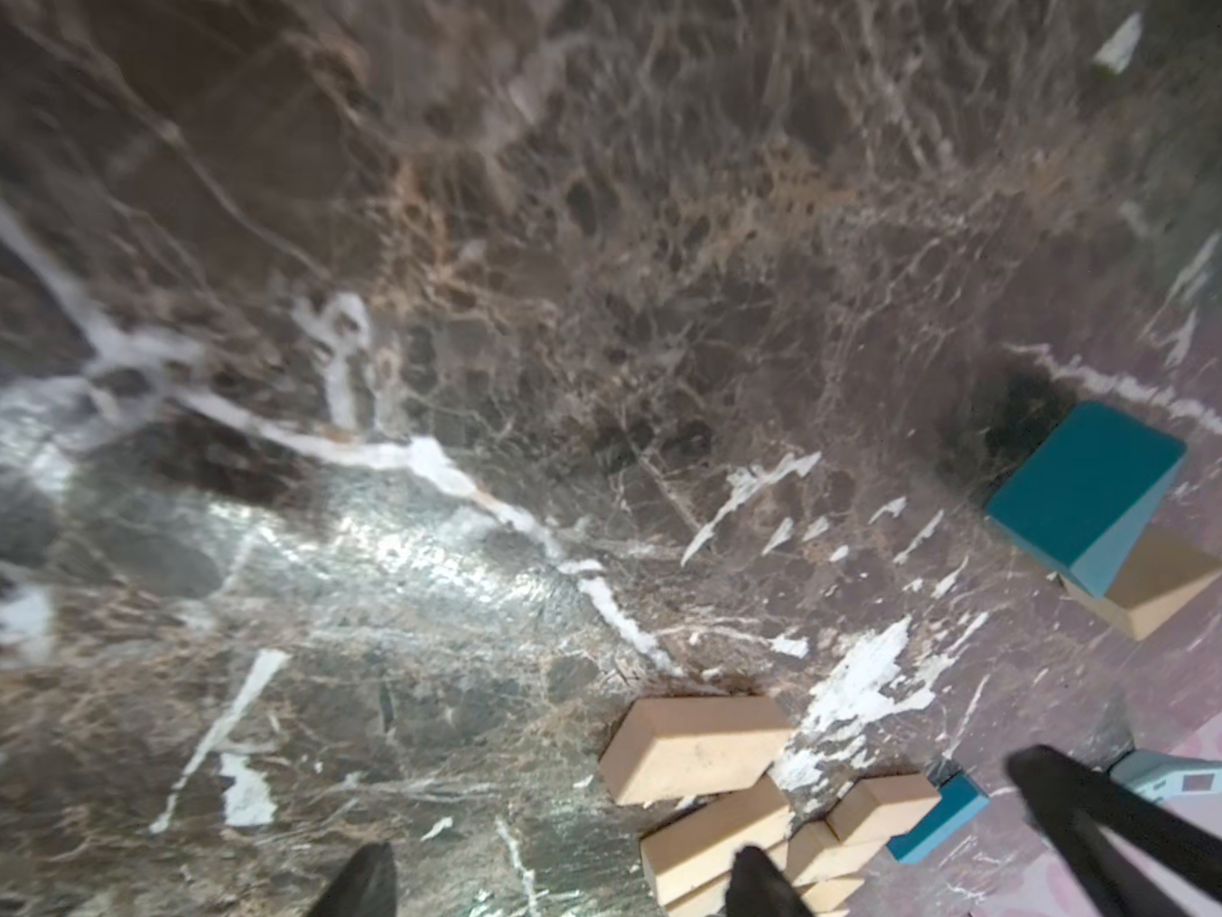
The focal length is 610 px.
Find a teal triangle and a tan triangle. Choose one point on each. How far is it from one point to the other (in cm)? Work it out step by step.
Teal triangle: at (1083, 483), depth ≈ 17.6 cm
Tan triangle: at (1154, 586), depth ≈ 22.3 cm
Gap in the image plane ≈ 7.4 cm
Depth gap = 22.3 - 17.6 = 4.7 cm
Distance = √(gap in the image plane² + depth gap²) = √(7.4² + 4.7²) = 8.8 cm
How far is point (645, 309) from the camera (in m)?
0.111
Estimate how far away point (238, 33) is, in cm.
7.1
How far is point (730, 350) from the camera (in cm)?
12.3
